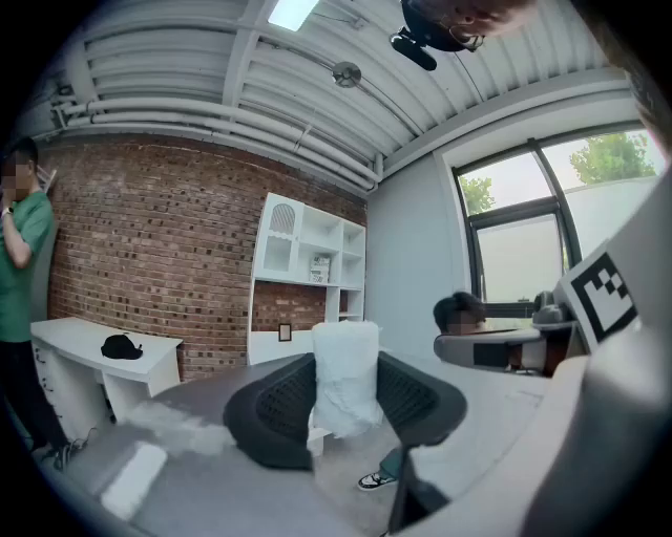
Of the spot at (321, 208) and the spot at (221, 318), the one sitting further away is the spot at (321, 208).
Relative to the camera, the spot at (393, 192) sits at a depth of one hundred seventy-three centimetres.
Taking depth into account, the spot at (221, 318) and the spot at (248, 280) are thirty-eight centimetres apart.
For the spot at (248, 280) versus the spot at (402, 295), the deeper object is the spot at (402, 295).
Measured from the camera, the spot at (437, 186) is one hundred twenty-eight centimetres away.
